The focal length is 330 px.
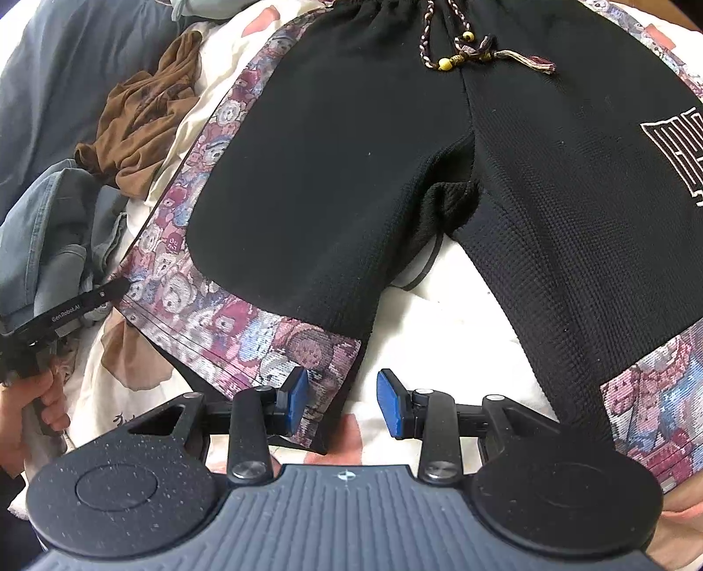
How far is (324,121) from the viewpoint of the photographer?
255mm

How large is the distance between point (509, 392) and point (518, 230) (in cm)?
8.5

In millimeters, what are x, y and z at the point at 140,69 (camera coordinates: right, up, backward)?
(-387, 427, -395)

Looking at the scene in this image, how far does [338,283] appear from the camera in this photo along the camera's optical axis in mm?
190

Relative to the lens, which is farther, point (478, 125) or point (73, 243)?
point (73, 243)

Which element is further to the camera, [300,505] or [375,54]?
[375,54]

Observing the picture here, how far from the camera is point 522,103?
180 millimetres

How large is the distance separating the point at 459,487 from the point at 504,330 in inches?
4.68

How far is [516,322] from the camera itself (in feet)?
0.488

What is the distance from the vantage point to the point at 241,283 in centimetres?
23.6

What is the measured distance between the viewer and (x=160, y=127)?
0.356 metres

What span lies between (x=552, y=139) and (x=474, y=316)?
0.436ft

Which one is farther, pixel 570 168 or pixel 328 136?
pixel 328 136

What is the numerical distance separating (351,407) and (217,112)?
0.365m

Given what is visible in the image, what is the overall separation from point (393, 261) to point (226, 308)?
5.23 inches

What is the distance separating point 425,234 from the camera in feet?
0.590

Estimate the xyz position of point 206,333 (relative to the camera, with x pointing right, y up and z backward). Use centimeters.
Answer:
(-11.2, -2.7, -23.9)

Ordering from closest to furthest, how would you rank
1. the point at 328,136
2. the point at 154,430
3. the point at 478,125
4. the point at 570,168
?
the point at 154,430
the point at 570,168
the point at 478,125
the point at 328,136

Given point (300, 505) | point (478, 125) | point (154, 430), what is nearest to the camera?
point (300, 505)

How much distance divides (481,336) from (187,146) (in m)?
0.409

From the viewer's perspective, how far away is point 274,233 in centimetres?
23.6

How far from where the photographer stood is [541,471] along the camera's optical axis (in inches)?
2.04

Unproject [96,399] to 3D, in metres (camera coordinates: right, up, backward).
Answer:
(-0.285, -0.112, -0.273)
